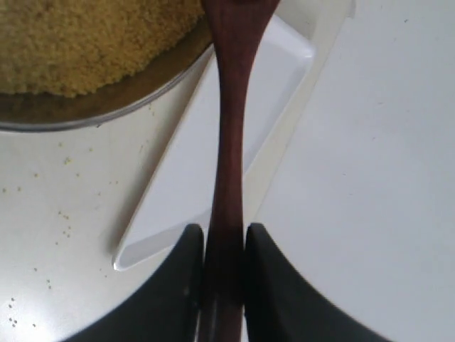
Q1. If an object sitting exactly at the photo's centre swapped places with the metal bowl @ column 27, row 112, which way would the metal bowl @ column 27, row 112 move, right or left?
A: right B: left
A1. A

Q2. Would the metal bowl @ column 27, row 112 mostly fit inside a crop of the image's left half?
A: yes B: no
A2. A

